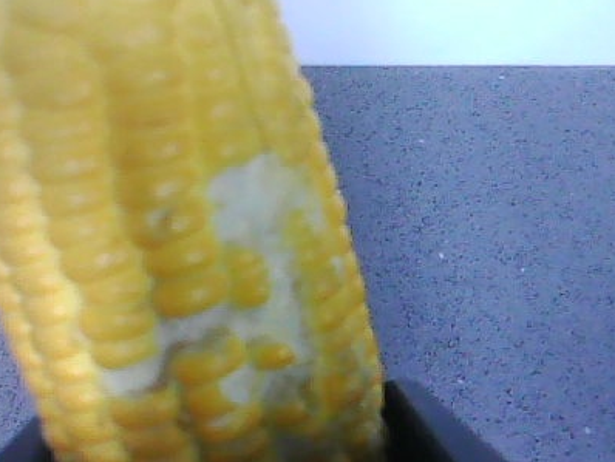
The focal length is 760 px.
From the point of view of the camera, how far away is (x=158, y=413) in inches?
3.52

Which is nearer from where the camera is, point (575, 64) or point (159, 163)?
point (159, 163)

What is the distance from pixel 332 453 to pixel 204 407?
1.9cm

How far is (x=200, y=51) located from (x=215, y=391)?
0.04 meters

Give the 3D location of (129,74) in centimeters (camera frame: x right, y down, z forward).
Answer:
(-1.9, -1.6, 7.9)

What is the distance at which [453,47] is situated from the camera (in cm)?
55.5

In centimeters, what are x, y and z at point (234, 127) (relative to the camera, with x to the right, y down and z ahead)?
(-0.8, -1.2, 8.5)

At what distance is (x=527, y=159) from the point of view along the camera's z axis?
527 millimetres

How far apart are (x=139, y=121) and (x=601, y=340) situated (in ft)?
1.42

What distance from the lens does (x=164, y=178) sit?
8.2 centimetres

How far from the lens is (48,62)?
0.08 m

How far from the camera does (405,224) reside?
19.79 inches

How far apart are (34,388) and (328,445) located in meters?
0.04

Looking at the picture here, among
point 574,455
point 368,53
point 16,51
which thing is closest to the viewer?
point 16,51

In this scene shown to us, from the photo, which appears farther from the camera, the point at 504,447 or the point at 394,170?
the point at 394,170

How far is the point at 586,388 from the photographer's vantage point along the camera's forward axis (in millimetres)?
449

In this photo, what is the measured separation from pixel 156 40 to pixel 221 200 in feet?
0.06

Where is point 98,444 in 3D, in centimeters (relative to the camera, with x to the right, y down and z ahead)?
(-2.5, 2.6, 9.1)

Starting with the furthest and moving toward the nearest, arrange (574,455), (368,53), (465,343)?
(368,53) → (465,343) → (574,455)

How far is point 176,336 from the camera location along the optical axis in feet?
0.29

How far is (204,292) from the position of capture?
0.09 m
